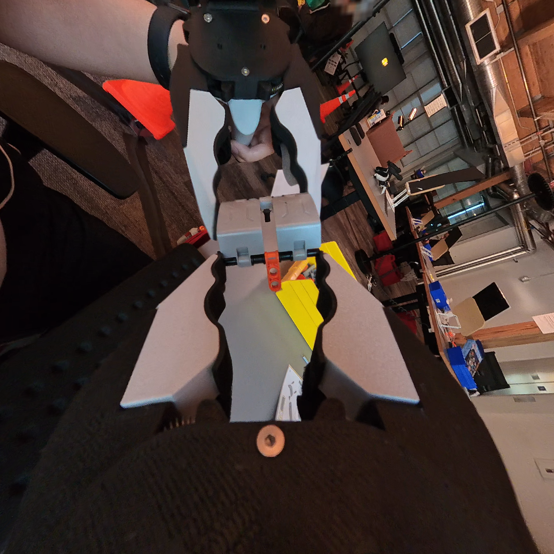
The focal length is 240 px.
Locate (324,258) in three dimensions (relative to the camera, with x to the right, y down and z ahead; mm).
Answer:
(25, -10, 124)

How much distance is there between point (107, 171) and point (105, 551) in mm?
519

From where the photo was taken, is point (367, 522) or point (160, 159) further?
point (160, 159)

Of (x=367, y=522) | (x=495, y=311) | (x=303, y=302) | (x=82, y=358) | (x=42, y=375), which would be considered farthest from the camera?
(x=495, y=311)

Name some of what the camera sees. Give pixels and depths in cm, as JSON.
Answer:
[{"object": "orange cone", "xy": [143, 109], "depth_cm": 116.6}, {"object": "block", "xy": [285, 229], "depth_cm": 13.2}, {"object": "orange beam", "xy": [273, 271], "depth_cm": 14.6}, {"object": "black axle", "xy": [258, 258], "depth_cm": 13.9}]

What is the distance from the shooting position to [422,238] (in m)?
3.001

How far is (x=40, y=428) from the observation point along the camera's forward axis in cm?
19.0

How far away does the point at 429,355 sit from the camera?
74 millimetres

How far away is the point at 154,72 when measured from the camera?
232 mm

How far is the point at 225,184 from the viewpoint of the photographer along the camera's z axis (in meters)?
1.672

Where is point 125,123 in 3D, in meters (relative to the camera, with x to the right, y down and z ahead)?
(-0.778, -0.788, 1.215)

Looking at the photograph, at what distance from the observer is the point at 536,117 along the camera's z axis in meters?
4.287

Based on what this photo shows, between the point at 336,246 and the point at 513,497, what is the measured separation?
23.43 inches

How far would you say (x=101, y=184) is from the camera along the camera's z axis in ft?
1.324

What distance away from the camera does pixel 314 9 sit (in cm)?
245.8

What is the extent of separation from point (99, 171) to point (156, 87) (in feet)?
3.664

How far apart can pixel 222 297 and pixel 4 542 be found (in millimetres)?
239
